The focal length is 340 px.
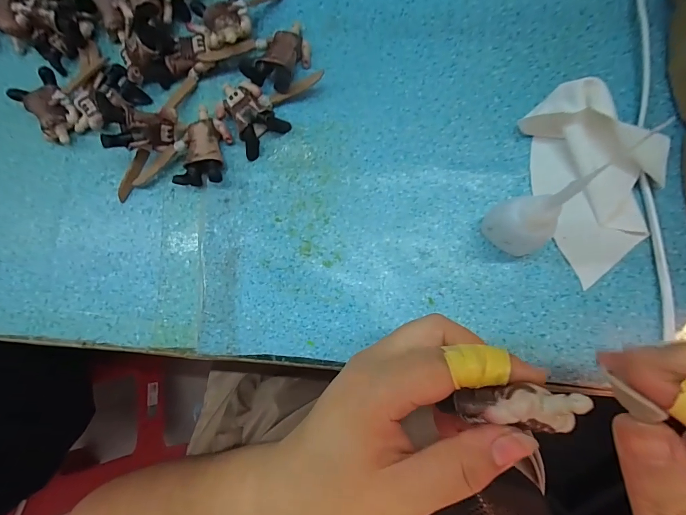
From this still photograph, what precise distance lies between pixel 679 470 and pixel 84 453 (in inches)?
52.23

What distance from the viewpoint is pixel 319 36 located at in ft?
0.881

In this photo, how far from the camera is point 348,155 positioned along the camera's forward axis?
25.2 centimetres

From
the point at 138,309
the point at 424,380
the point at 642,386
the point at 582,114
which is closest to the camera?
the point at 642,386

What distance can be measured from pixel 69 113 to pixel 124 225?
10.1cm

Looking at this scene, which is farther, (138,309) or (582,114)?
(138,309)

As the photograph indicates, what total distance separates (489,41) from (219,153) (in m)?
0.213

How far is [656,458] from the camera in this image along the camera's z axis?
0.112m

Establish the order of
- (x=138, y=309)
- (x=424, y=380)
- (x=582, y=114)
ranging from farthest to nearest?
1. (x=138, y=309)
2. (x=582, y=114)
3. (x=424, y=380)

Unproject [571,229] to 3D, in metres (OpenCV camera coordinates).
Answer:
(0.148, -0.018, 0.222)

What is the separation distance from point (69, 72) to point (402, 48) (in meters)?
0.277

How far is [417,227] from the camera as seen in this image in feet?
0.780

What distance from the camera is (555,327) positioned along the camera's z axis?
217 millimetres

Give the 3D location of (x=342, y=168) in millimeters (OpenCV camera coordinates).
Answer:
(0, -65, 251)

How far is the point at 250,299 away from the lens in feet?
0.810

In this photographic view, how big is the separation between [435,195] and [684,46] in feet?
0.568

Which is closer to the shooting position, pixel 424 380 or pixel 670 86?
pixel 424 380

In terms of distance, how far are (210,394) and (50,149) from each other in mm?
310

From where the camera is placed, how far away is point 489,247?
230 mm

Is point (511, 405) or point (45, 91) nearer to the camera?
point (511, 405)

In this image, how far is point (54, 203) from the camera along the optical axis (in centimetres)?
27.7

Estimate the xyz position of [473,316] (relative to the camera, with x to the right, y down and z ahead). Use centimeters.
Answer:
(8.5, 3.9, 22.5)

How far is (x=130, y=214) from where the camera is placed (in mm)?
268
